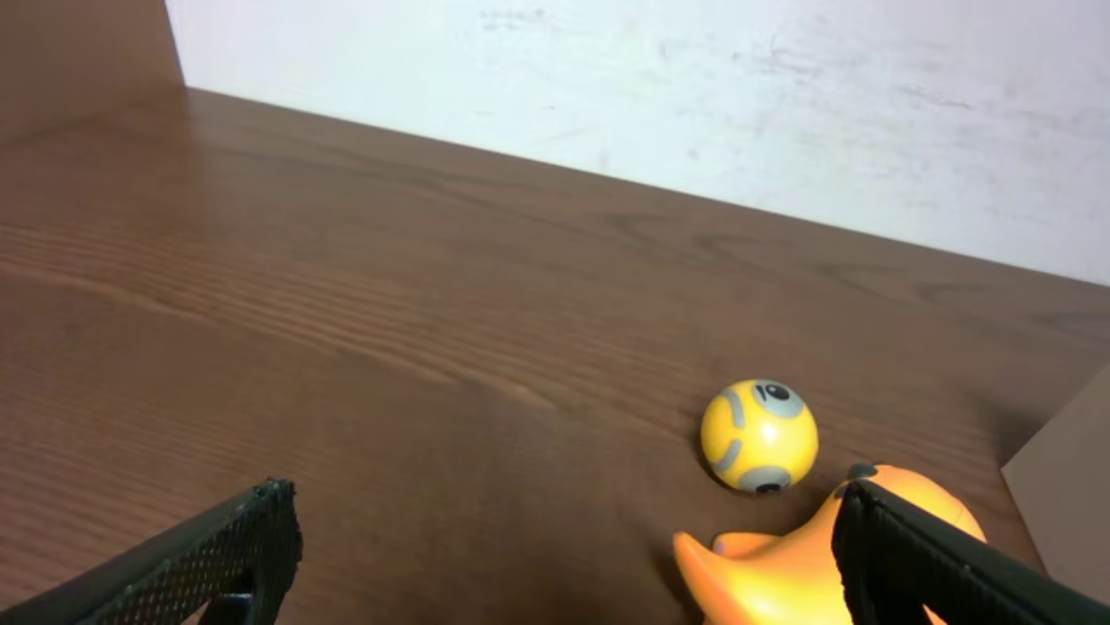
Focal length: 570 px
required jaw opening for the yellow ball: 6 centimeters
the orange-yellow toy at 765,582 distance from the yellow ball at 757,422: 9 centimeters
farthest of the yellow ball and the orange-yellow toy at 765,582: the yellow ball
